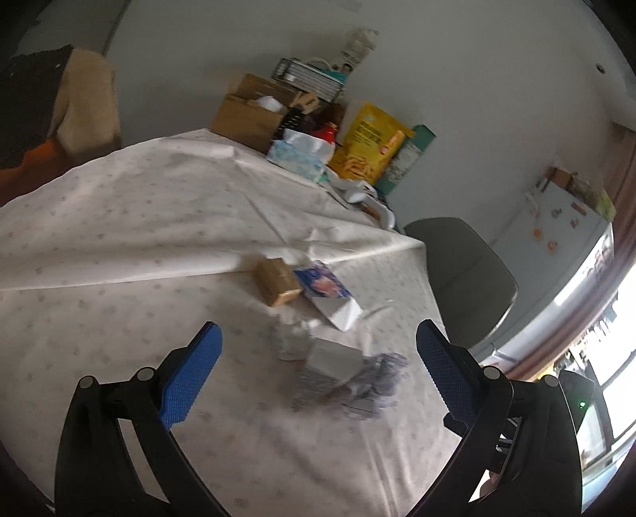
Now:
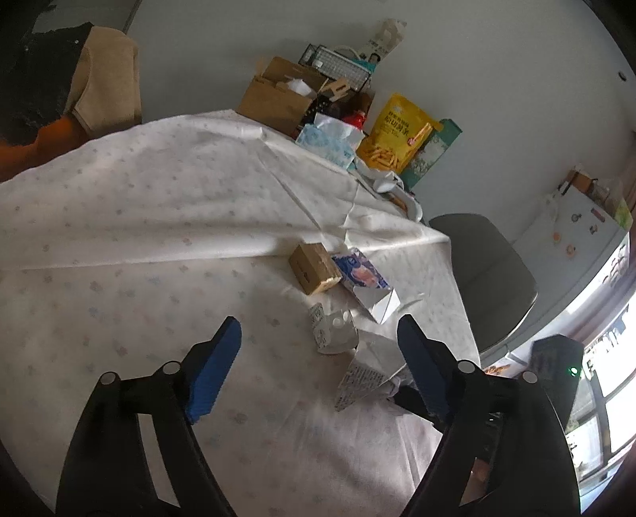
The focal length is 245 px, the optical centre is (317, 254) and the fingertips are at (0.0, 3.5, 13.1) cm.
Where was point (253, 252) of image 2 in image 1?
[218, 269]
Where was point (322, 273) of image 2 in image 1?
[282, 286]
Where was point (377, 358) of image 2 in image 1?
[330, 363]
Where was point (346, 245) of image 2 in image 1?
[310, 258]
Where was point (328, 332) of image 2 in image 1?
[285, 340]
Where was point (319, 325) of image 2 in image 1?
[278, 333]
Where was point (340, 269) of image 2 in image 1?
[301, 281]
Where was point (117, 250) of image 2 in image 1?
[98, 272]
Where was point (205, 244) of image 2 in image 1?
[174, 264]
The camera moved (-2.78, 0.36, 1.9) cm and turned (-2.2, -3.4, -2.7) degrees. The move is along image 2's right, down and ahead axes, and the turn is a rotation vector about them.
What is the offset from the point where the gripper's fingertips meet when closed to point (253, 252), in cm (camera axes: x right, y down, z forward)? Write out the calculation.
In image 1: (218, 269)
Lens distortion: too large to triangulate
Estimated depth ≈ 22.7 cm
Right of the camera ≈ -6.1 cm
Down from the camera ≈ -0.2 cm
Offset = (right, down, depth) - fingertips = (-6.1, -0.2, 22.7) - (0.0, 3.5, 13.1) = (-6.1, -3.7, 9.6) cm
Would closing now pinch that exact spot? no
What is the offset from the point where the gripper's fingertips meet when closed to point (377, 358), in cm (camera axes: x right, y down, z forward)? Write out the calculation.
In image 1: (330, 363)
Lens distortion: too large to triangulate
Estimated depth ≈ 17.9 cm
Right of the camera ≈ 4.8 cm
Down from the camera ≈ 8.2 cm
Offset = (right, down, depth) - fingertips = (4.8, 8.2, 17.9) - (0.0, 3.5, 13.1) = (4.8, 4.7, 4.8) cm
Would closing now pinch that exact spot? no
